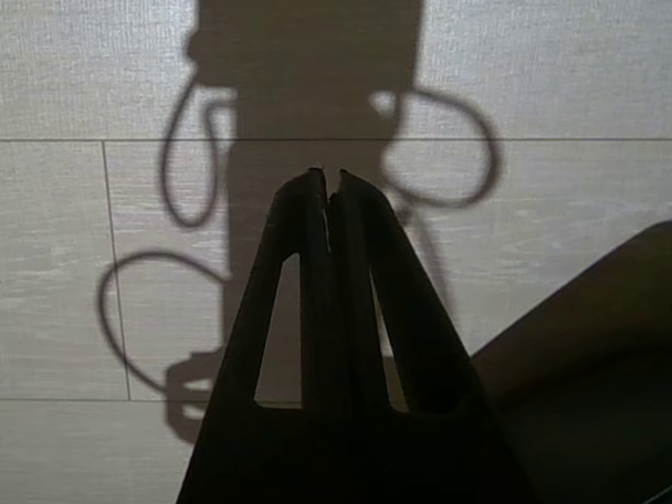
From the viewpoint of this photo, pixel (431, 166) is 455 millimeters away.
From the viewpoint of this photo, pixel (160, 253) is 467 millimeters away.
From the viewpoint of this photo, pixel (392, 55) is 424 millimeters away.
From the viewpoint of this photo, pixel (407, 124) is 442 millimeters away.
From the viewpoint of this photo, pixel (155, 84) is 419 millimeters away.
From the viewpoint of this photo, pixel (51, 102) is 419 millimeters away.
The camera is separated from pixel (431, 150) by 451 millimeters.
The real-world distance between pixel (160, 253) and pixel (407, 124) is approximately 178 millimeters.
